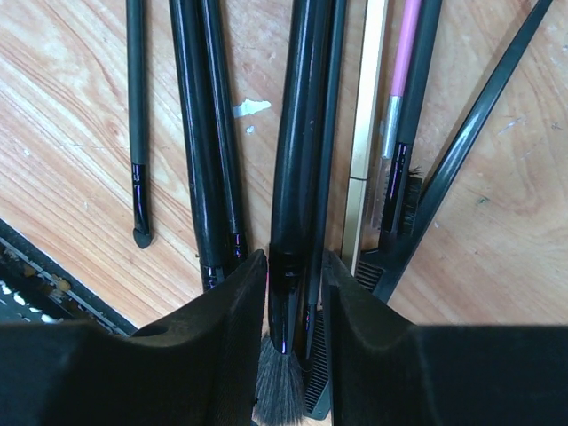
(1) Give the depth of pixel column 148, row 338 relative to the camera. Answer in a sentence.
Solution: The camera sees pixel column 148, row 338 at a depth of 6.8 cm.
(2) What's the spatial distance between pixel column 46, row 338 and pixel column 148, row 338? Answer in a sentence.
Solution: Pixel column 46, row 338 and pixel column 148, row 338 sit about 3.5 cm from each other.
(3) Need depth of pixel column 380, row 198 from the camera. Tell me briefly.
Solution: The scene depth at pixel column 380, row 198 is 13.5 cm.
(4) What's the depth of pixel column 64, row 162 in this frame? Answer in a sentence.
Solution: Pixel column 64, row 162 appears at a camera distance of 15.8 cm.
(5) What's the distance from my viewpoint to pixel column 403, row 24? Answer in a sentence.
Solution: The z-distance from the camera to pixel column 403, row 24 is 11.0 cm.
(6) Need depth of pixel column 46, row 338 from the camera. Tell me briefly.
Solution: The scene depth at pixel column 46, row 338 is 3.4 cm.
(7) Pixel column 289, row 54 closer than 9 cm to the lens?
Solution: nope
